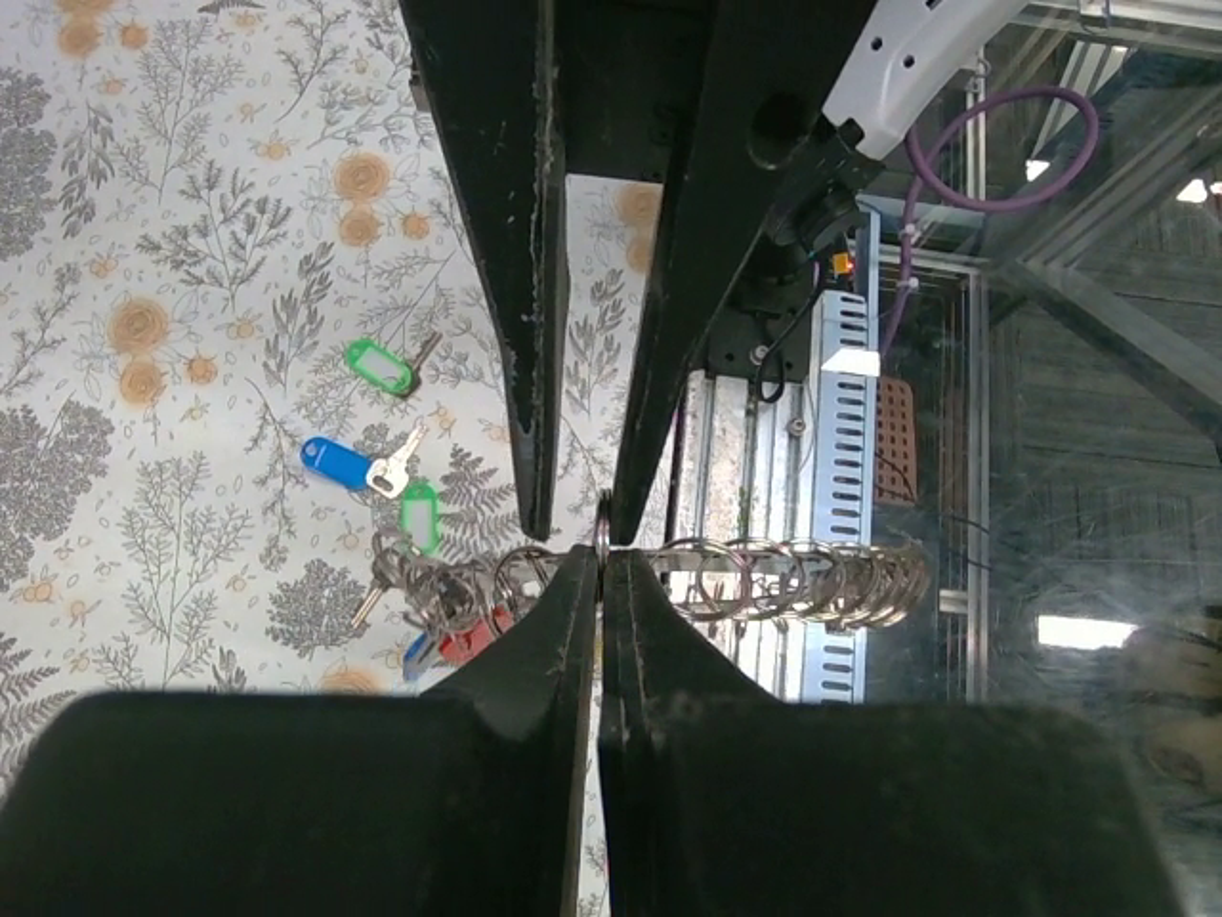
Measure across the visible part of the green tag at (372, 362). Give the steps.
Real span ~ 5.0 cm
Opposite edges: (348, 347), (409, 386)
Span in pixels = sqrt((409 - 348)**2 + (386 - 347)**2) = 72 px
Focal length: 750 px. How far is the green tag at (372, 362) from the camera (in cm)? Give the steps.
Distance from the camera = focal length * real span / span in pixels = 750 * 5.0 / 72 = 52.1 cm
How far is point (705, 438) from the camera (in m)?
0.496
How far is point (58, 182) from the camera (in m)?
0.514
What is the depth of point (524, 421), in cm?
12.8
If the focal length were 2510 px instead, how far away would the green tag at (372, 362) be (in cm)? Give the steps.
Distance from the camera = focal length * real span / span in pixels = 2510 * 5.0 / 72 = 174.3 cm
